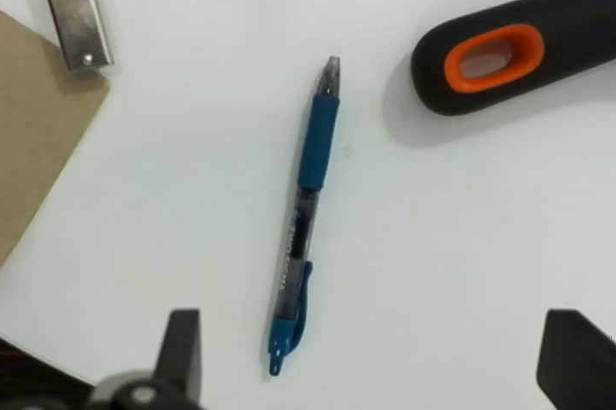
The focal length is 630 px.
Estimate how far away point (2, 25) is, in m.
0.249
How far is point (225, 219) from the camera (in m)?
0.277
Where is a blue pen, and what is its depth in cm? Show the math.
Location: (289, 315)
Opposite edges: (279, 373), (335, 57)
Size in pixels = √((335 − 279)² + (373 − 57)²) = 321 px
Actual size ≈ 14.2 cm
Depth = focal length × actual size ÷ size in pixels = 630 × 14.2 ÷ 321 = 27.9 cm
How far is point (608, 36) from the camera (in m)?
0.246
